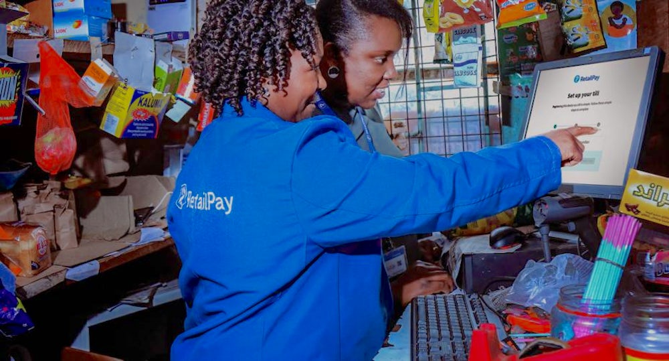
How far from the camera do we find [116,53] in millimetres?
2107

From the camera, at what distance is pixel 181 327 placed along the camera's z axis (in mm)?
2523

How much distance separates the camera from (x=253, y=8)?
3.46 feet

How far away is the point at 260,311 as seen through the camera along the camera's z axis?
3.34 ft

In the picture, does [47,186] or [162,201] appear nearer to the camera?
[47,186]

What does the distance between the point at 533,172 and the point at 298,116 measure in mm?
443

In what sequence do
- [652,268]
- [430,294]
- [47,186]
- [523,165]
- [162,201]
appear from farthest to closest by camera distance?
[162,201]
[47,186]
[430,294]
[652,268]
[523,165]

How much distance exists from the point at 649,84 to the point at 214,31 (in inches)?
42.2

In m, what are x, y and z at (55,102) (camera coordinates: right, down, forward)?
(-0.88, -0.24, 1.83)

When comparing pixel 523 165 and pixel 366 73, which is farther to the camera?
pixel 366 73

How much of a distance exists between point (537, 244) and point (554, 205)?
0.22 m

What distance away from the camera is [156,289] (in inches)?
90.1

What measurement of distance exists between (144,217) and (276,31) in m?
1.56

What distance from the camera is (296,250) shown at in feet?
3.19

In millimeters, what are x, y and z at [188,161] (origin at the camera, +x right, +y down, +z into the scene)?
(-289, -39, 1158)

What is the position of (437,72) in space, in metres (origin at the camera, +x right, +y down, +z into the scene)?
(0.59, -0.62, 3.34)

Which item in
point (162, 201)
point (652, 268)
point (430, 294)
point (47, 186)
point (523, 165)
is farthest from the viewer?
point (162, 201)

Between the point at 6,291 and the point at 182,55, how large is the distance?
1346mm

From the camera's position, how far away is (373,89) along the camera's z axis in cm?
169

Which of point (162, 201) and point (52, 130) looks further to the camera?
point (162, 201)

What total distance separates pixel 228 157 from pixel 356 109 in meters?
0.94

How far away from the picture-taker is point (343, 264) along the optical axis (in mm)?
1058

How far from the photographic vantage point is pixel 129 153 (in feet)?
8.87
